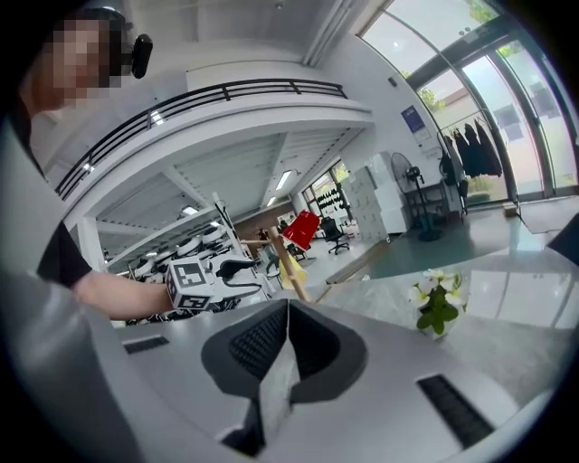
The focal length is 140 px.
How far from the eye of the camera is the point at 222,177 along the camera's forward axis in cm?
273.5

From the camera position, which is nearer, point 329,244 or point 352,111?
point 352,111

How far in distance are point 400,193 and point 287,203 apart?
3.953 meters

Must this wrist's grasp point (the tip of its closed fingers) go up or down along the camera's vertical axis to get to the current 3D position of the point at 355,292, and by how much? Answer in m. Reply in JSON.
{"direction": "down", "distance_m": 0.175}

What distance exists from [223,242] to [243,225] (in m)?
3.780

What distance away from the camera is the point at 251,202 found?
4.797 metres

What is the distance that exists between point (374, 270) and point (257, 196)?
173.22 inches

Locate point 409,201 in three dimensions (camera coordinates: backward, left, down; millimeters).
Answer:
(-2234, -2380, -640)

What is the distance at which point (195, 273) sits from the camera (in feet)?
0.704

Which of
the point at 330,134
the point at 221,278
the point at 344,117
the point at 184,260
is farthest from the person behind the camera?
the point at 330,134

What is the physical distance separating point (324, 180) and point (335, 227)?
6.216ft

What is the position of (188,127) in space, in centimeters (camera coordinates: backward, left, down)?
(-117.7, 127.2, -129.8)

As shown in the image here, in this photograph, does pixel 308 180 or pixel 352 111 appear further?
pixel 308 180

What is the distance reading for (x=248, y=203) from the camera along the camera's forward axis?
4.771 meters

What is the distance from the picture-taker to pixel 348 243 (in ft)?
12.859

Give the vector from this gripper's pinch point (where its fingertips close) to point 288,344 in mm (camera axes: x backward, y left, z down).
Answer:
(-251, 6, 297)

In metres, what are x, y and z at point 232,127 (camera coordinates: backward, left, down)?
(-1.360, 0.745, -1.296)

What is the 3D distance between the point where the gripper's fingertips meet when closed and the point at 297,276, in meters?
0.204

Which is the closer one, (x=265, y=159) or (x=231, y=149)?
(x=231, y=149)

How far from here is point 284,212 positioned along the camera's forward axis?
17.623 feet

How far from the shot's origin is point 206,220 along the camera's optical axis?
69.26 inches

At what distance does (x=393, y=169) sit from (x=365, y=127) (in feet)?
3.910

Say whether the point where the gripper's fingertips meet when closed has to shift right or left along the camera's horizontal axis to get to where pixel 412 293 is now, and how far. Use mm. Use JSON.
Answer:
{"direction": "right", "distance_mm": 240}

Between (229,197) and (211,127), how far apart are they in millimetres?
2834

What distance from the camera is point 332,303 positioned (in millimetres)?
470

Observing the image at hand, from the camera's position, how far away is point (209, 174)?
7.874 ft

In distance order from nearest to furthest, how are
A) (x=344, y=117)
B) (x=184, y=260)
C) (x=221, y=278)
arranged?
(x=184, y=260) → (x=221, y=278) → (x=344, y=117)
